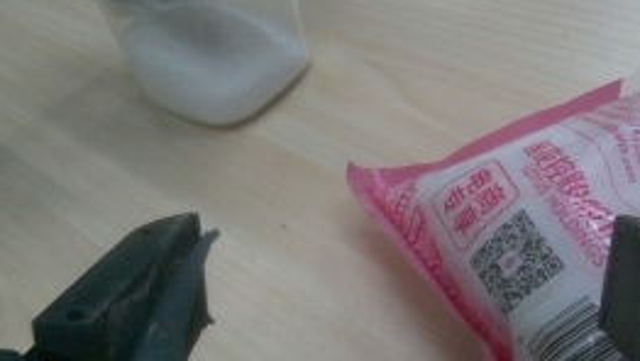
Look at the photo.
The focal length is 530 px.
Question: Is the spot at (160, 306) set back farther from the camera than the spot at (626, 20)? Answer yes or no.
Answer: No

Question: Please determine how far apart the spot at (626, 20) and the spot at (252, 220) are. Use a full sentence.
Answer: The distance of the spot at (626, 20) from the spot at (252, 220) is about 0.214 m.

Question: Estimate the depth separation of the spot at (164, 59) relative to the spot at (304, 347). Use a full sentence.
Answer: Along the optical axis, the spot at (164, 59) is offset behind the spot at (304, 347) by 0.062 m.

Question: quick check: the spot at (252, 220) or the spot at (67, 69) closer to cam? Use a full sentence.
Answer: For the spot at (252, 220) versus the spot at (67, 69), closer to the camera is the spot at (252, 220).

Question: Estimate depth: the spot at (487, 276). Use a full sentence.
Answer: The range from the camera to the spot at (487, 276) is 0.134 m.

